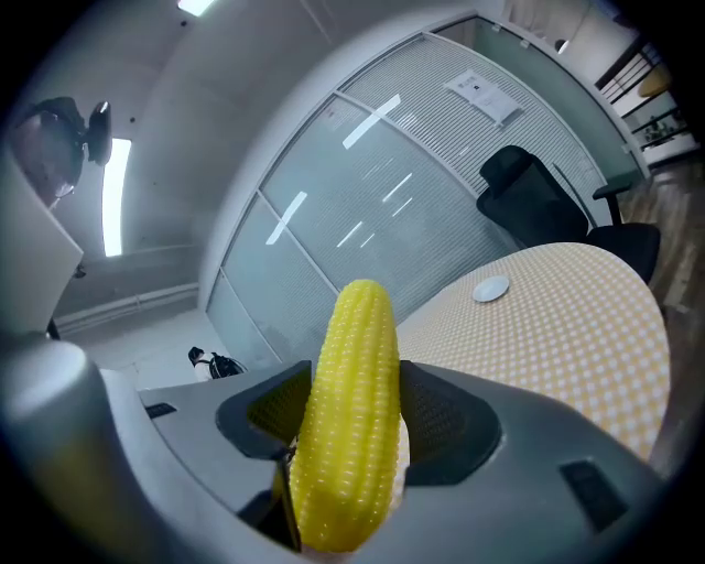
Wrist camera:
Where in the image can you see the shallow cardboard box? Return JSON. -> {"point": null}
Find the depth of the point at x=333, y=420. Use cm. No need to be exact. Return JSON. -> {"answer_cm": 6}
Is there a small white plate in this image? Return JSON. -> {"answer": true}
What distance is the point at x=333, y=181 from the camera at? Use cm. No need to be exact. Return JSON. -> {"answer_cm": 108}
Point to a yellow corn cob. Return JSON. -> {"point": [350, 414]}
